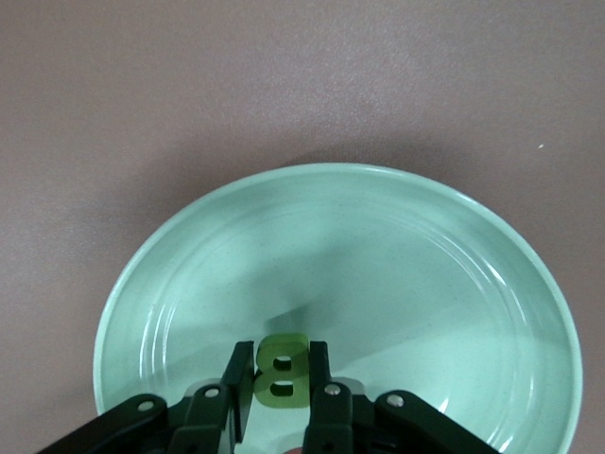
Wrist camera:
The distance from the camera to the spot at pixel (x=312, y=413) is 10.4cm.
In this image, the depth of the spot at pixel (x=121, y=235) is roughly 16.4cm.
The spot at pixel (x=173, y=356) lies at a distance from the spot at pixel (x=250, y=427) of about 5.3cm.
The distance from the camera to the spot at pixel (x=175, y=314) comes out to 16.7cm.
The spot at pixel (x=173, y=356) has a depth from the camera of 17.2cm.
The estimated distance from the spot at pixel (x=312, y=413) to the spot at pixel (x=121, y=235) is 11.5cm.
The picture puts the spot at pixel (x=478, y=327) at a depth of 16.4cm.
